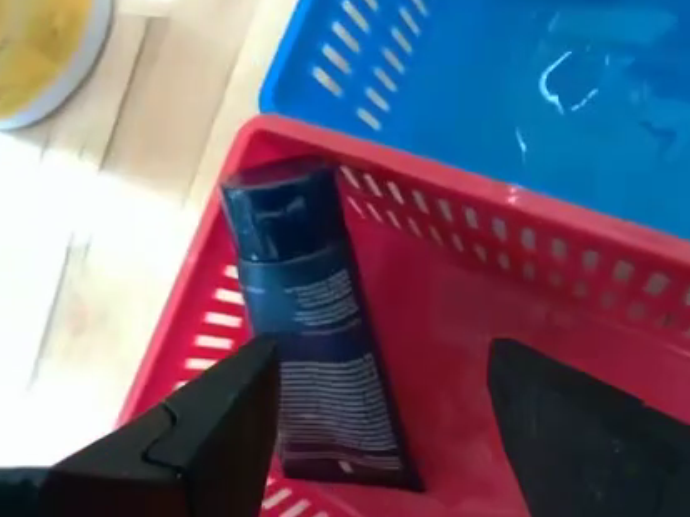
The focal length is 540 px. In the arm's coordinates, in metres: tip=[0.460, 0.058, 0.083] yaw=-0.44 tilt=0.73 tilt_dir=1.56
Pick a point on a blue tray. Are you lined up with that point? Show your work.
Blue tray: at (634, 84)
Going straight down, the gripper lands at: (444, 384)
Error right in the picture: about 0.067 m
Error up in the picture: about 0.093 m
Picture right, in the arm's axes = (cos(yaw), sin(yaw)) = (cos(-0.44), sin(-0.44)) = (0.905, -0.426)
Picture up, in the arm's axes = (-sin(yaw), cos(yaw)) = (0.426, 0.905)
Move = error right * picture right + error up * picture up = 0.067 * (0.905, -0.426) + 0.093 * (0.426, 0.905) = (0.100, 0.056) m
Goal = tip + move = (0.460, 0.058) + (0.100, 0.056) = (0.560, 0.114) m
Length of the move = sqrt(0.100^2 + 0.056^2) = 0.115 m
Lined up (within 0.02 m)? 0.115 >= 0.02, so no
